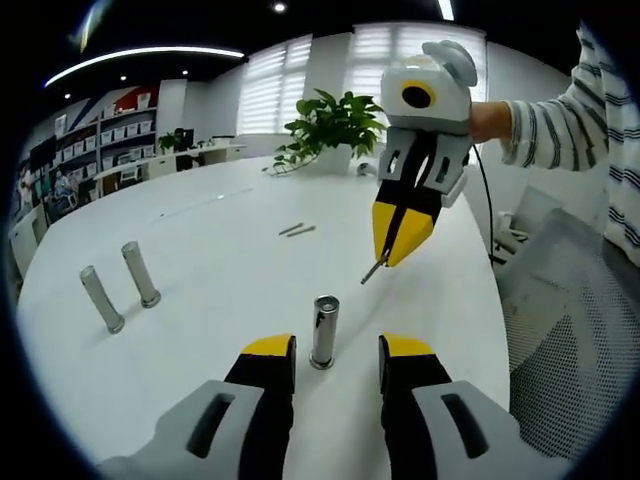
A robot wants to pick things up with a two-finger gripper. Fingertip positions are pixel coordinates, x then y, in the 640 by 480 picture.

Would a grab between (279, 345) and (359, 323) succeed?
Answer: Yes

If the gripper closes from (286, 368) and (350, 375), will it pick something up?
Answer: No

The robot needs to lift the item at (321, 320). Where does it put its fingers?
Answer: [[295, 332], [351, 339]]

